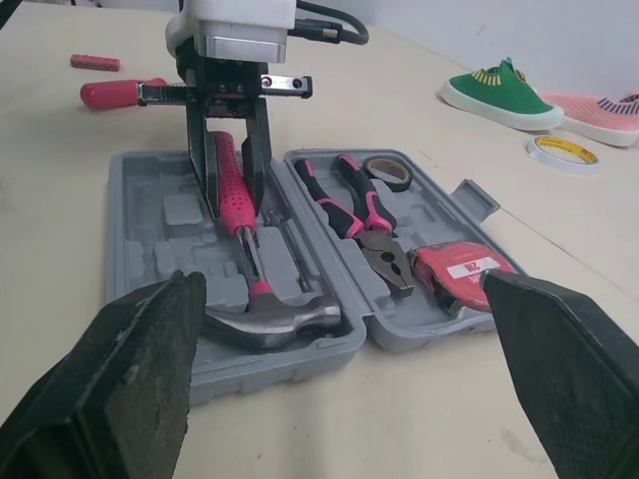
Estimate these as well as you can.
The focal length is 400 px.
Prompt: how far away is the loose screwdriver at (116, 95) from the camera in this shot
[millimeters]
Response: 372 millimeters

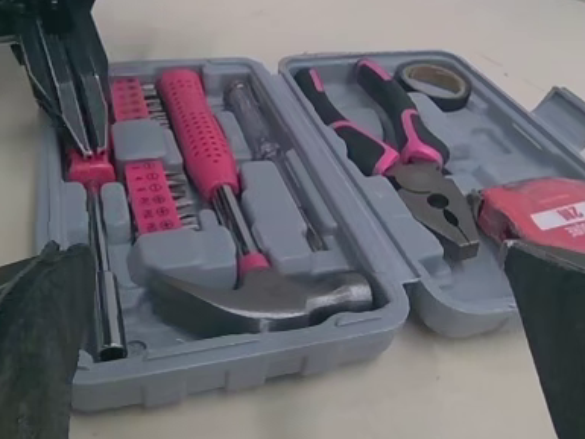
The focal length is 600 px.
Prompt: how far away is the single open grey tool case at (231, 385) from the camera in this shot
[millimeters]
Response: 178 millimeters

